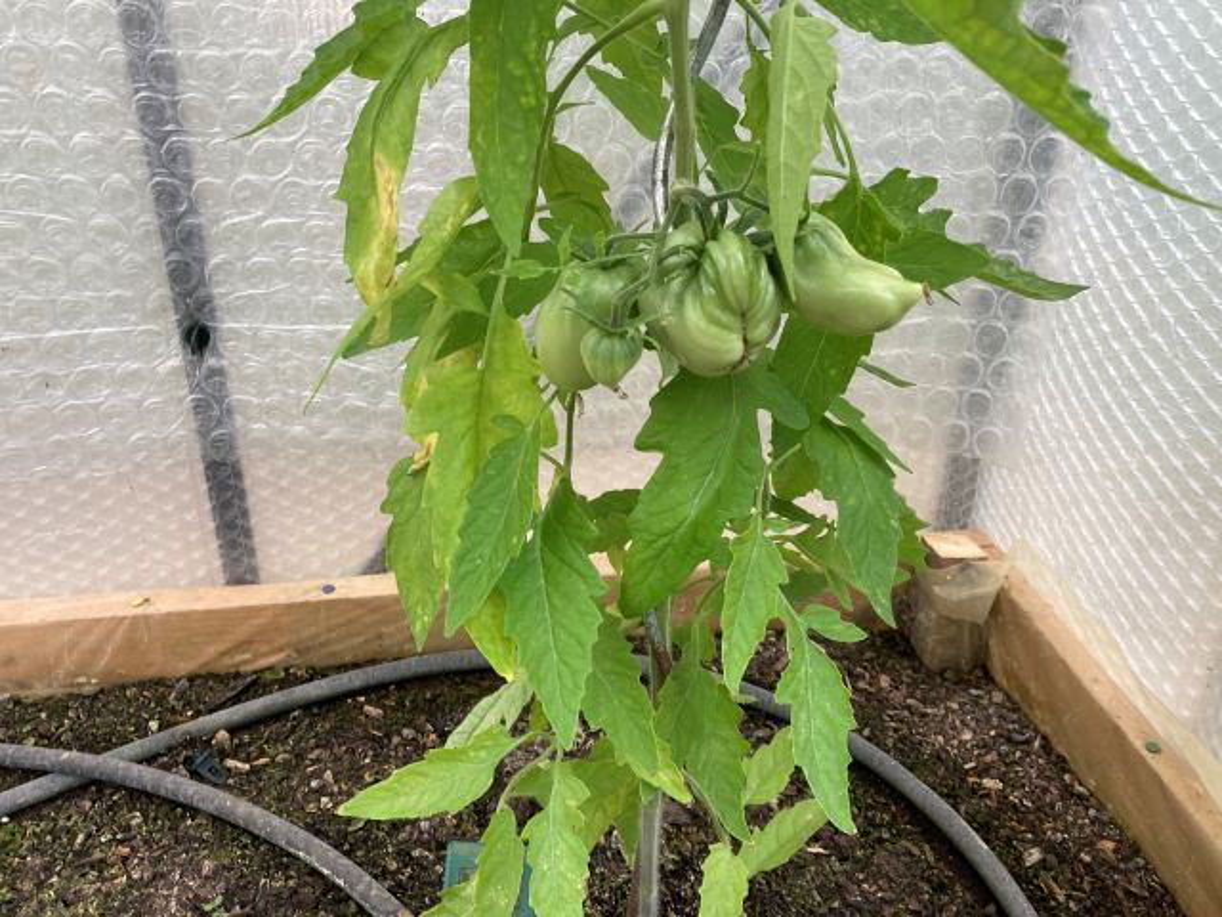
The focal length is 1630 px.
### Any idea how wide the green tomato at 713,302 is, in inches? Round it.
3

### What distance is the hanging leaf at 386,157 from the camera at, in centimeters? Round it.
82

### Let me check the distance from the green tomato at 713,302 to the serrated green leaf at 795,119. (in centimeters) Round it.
12

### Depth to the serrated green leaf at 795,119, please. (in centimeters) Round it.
63

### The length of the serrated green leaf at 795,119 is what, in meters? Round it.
0.11

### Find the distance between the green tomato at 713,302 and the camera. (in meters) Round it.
0.72

